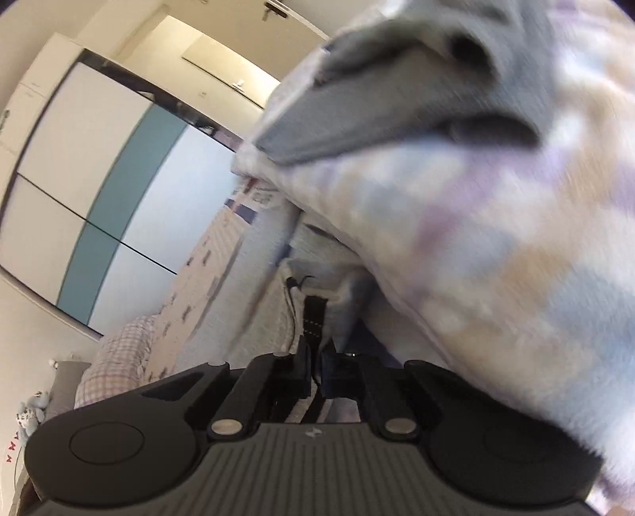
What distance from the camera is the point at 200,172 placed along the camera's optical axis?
1.691 meters

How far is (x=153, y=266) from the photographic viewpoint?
1752 millimetres

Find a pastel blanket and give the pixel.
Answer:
(476, 257)

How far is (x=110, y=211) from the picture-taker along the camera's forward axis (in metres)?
1.557

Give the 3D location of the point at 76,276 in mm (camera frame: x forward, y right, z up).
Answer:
(1577, -1649, -46)

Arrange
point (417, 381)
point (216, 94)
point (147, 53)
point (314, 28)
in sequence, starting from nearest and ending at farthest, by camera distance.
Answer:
point (417, 381) < point (314, 28) < point (147, 53) < point (216, 94)

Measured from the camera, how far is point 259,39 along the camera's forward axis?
5.681ft

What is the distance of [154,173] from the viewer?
1.594 m

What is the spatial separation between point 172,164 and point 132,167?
0.277 metres

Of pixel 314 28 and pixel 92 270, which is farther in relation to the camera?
pixel 92 270

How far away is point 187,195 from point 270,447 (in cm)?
189.3

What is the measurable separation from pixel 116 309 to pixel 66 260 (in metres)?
0.515

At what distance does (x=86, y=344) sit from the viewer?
1.598 meters

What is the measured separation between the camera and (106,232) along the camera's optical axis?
158.3cm

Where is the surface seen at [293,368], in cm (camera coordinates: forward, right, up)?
(9.5, -0.6, -3.3)

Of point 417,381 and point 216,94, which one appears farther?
point 216,94

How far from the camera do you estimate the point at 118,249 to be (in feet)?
5.395

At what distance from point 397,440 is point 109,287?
2168 millimetres
